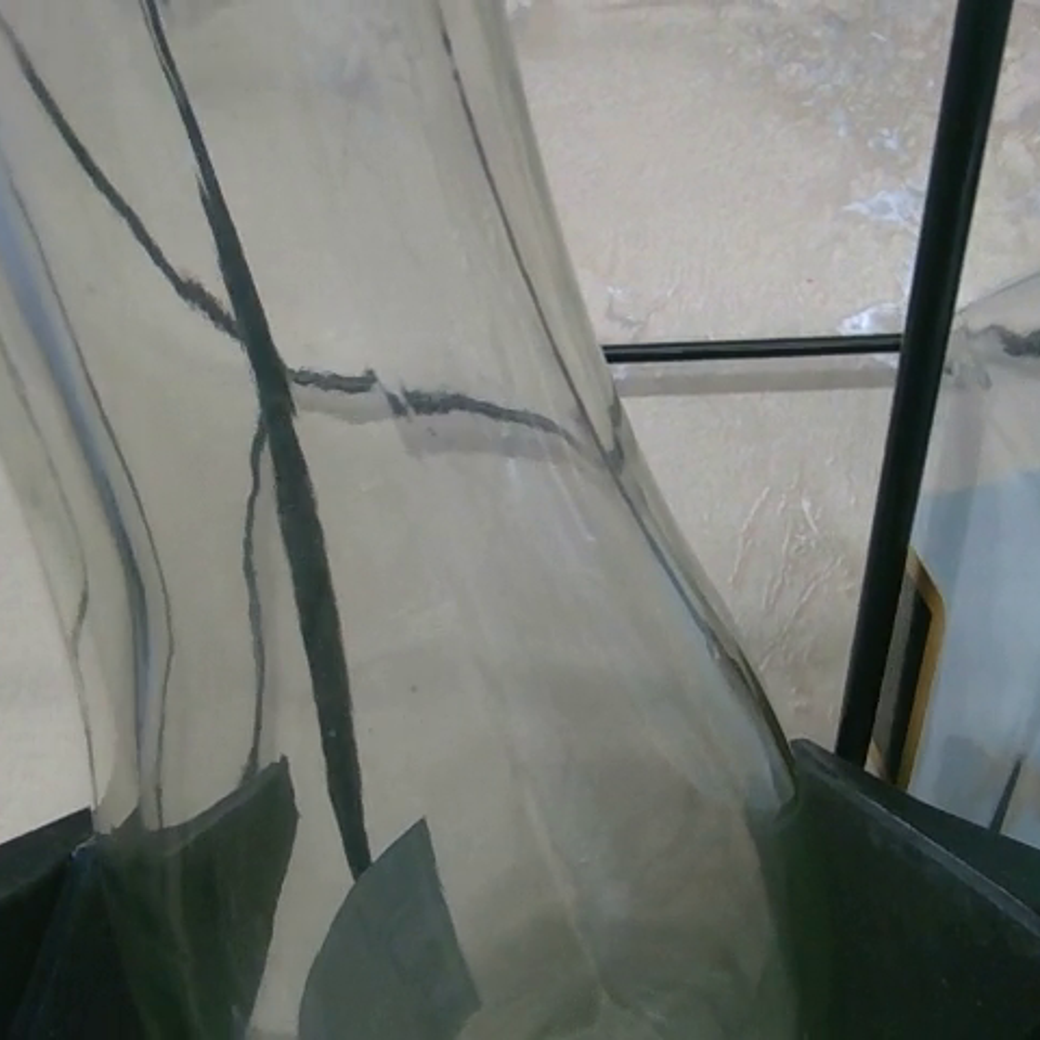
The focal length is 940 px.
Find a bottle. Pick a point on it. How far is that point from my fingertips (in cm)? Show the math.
Where the fingertips would meet: at (510, 764), depth ≈ 14.6 cm
Bottle: at (443, 648), depth ≈ 26.1 cm
Forward = object depth - fingertip depth = 26.1 - 14.6 = 11.5 cm
Right of the fingertips ≈ -2.1 cm
Down from the fingertips ≈ -0.4 cm
Straight-line distance = sqrt(forward^2 + right^2 + down^2) = sqrt(11.5^2 + (-2.1)^2 + (-0.4)^2) = 11.7 cm
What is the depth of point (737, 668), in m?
0.251
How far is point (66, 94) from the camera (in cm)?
29.8
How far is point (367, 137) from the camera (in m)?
0.289
